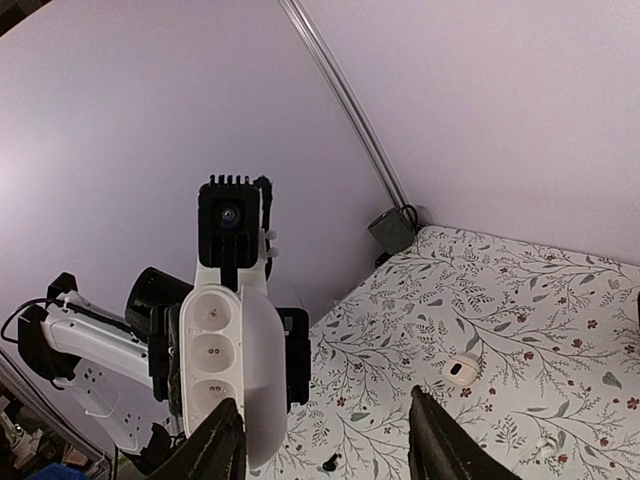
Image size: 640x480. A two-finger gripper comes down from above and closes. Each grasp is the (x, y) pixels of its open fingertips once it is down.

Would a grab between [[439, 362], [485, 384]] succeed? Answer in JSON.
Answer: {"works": true}

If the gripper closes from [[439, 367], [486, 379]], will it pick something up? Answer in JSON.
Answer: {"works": true}

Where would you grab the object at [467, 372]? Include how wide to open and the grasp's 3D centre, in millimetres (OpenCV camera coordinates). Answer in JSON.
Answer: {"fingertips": [[439, 383], [484, 362]], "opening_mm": 73, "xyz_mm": [205, 197, 442]}

